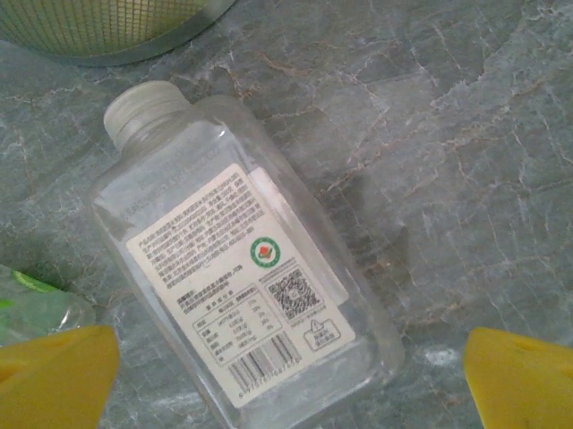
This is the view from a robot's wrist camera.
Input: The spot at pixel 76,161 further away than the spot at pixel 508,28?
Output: yep
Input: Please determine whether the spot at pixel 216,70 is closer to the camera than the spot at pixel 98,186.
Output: nope
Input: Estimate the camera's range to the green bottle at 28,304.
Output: Relative to the camera, the green bottle at 28,304 sits at a depth of 186 mm.
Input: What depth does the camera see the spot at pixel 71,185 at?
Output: From the viewpoint of this photo, the spot at pixel 71,185 is 206 mm away.
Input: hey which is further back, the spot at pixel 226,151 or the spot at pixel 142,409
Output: Between the spot at pixel 226,151 and the spot at pixel 142,409, the greater distance from the camera belongs to the spot at pixel 142,409.
